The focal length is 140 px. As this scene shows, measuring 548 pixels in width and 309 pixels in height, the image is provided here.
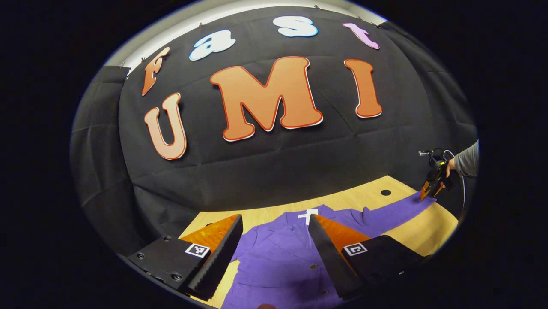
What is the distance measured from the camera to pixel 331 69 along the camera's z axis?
0.390 meters

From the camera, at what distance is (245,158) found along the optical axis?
0.560 m

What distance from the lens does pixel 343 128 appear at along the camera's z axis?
0.488 metres

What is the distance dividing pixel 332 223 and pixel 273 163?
46.6 centimetres

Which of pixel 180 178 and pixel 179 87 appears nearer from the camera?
pixel 179 87

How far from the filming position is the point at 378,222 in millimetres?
338

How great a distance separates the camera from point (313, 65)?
15.31 inches

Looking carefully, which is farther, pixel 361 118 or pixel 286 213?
pixel 286 213

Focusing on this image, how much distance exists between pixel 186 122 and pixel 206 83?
0.210 metres

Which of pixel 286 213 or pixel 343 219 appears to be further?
pixel 286 213

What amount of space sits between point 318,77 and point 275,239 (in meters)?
0.721

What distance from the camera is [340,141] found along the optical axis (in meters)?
0.511

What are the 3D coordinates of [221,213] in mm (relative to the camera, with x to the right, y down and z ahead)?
(-304, 362, 705)

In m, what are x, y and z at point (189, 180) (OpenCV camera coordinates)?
(-0.433, 0.128, 0.604)

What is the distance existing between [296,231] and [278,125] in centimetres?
47.6

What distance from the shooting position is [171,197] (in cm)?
63.8

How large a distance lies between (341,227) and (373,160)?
63.5cm

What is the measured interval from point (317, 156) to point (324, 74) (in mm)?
387

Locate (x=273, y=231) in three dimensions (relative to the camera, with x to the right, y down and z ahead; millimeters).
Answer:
(2, 347, 504)

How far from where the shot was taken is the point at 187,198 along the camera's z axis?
651 millimetres

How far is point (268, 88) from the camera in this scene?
436 millimetres
